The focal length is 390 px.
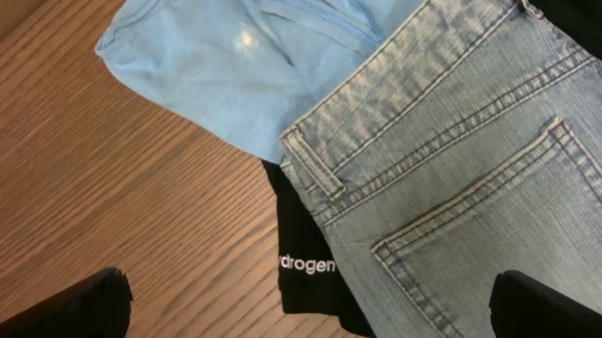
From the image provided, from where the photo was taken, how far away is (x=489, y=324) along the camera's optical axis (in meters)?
0.229

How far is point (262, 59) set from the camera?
0.260 m

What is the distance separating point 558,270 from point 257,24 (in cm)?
23.9

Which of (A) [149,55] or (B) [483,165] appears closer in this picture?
(B) [483,165]

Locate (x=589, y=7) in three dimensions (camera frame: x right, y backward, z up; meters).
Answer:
(0.186, -0.237, 0.104)

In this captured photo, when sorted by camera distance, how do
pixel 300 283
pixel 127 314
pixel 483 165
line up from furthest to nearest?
pixel 300 283, pixel 483 165, pixel 127 314

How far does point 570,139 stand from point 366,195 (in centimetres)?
11.8

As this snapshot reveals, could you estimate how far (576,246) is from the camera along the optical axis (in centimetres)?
21.6

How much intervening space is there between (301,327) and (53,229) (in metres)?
0.205

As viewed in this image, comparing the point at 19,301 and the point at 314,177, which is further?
the point at 19,301

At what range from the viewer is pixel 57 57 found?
30.9 centimetres

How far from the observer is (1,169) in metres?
0.313

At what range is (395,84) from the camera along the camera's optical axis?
0.228 m

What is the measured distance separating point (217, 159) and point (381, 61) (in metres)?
0.138

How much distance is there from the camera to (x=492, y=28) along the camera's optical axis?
0.213 metres

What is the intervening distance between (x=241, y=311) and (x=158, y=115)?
0.520 ft

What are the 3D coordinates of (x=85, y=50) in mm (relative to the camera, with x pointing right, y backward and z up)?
(-172, -306, 94)

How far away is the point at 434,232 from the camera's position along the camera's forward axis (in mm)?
231

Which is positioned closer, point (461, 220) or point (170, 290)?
point (461, 220)

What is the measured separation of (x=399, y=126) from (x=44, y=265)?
286 mm

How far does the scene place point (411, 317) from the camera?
0.239 m

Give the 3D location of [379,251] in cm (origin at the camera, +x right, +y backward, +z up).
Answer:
(4.8, -24.1, -5.1)

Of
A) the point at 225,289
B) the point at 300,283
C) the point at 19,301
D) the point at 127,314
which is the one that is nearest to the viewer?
the point at 127,314
